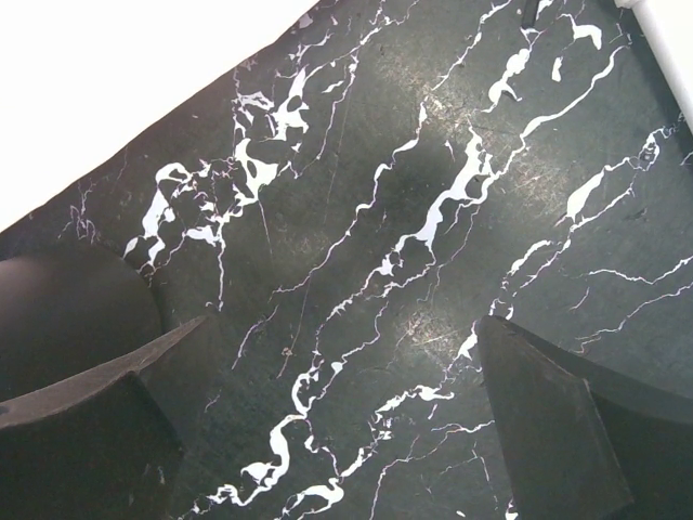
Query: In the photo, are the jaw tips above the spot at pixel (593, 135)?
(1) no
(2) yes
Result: 1
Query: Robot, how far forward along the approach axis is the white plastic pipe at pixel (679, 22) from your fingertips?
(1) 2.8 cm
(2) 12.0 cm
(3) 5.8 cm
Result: 2
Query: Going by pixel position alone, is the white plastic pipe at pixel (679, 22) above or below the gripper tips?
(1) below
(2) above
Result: 2
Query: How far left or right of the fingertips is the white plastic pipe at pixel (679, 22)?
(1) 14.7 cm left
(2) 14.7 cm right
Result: 2
